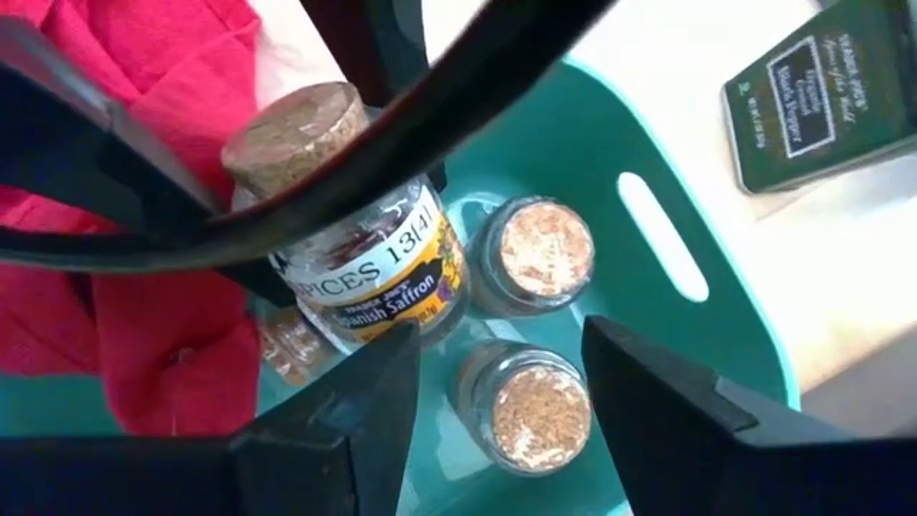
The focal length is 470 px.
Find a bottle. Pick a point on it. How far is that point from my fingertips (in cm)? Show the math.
Where the fingertips would meet: pixel (501, 337), depth ≈ 10.9 cm
Bottle: pixel (520, 396), depth ≈ 13.9 cm
Ahead = object depth − fingertip depth = 13.9 − 10.9 = 3.0 cm
Right of the fingertips ≈ 0.9 cm
Down from the fingertips ≈ 2.3 cm
Straight-line distance = √(ahead² + right² + down²) = √(3.0² + 0.9² + 2.3²) = 3.9 cm
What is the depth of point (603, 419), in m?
0.095
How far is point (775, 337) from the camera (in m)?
0.129
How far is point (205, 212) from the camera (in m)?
0.089
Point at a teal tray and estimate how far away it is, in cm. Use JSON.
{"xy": [559, 149], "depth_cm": 16.8}
